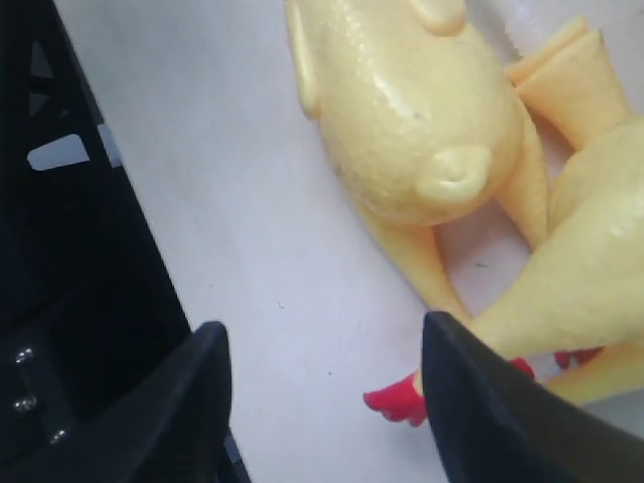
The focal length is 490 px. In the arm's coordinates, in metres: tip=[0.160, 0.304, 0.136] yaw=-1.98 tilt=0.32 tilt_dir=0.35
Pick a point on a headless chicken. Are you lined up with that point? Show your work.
Headless chicken: pixel (401, 121)
Going straight down, the gripper lands at: (378, 254)
Error right in the image ~ 0.012 m
Error up in the image ~ 0.062 m
Image right, in the arm's axes = (cos(yaw), sin(yaw)) = (cos(-1.98), sin(-1.98)) = (-0.398, -0.917)
Image up, in the arm's axes = (-sin(yaw), cos(yaw)) = (0.917, -0.398)
Move = error right * image right + error up * image up = 0.012 * (-0.398, -0.917) + 0.062 * (0.917, -0.398) = (0.052, -0.036) m
New position = tip + move = (0.160, 0.304) + (0.052, -0.036) = (0.212, 0.268) m
Distance to move = sqrt(0.052**2 + (-0.036)**2) = 0.063 m
Lined up (within 0.02 m)? 0.063 >= 0.02, so no
